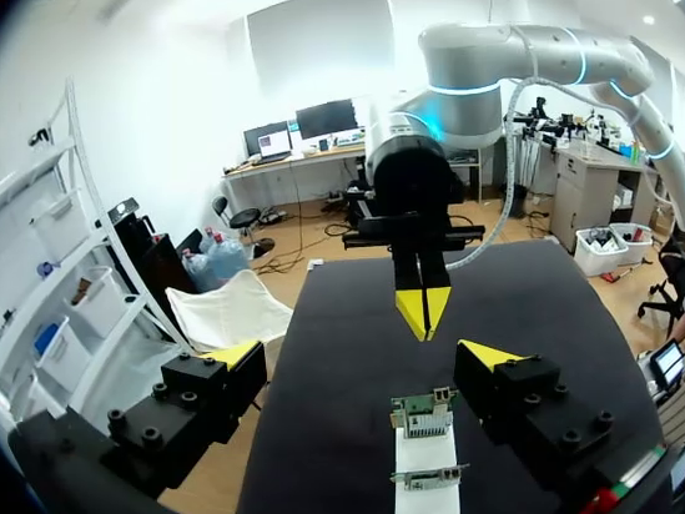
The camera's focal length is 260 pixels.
Is the surface at (539, 69) less than 8 centimeters away from where the picture was taken?
=> no
Estimate how far from the lens the surface at (320, 248) is. Answer in centimetres. Leave out the unit.
=> 231.5
Tell me whether the surface at (155, 281) is closer to the camera than the surface at (180, 362).
=> no
distance from camera to the surface at (177, 99), in centimetres? Leave out the unit.
=> 181.3
What is the depth separation between the surface at (318, 364) and the surface at (348, 321), the farther of the two, in centimetres? Leave out the unit.
=> 7.3
Please give distance of the surface at (180, 362) from the surface at (177, 99). Answer in centimetres. Leave out the unit.
=> 278.8
Q: distance between the surface at (348, 321) and the surface at (318, 364), in centimetres? Leave out the unit.
=> 11.3
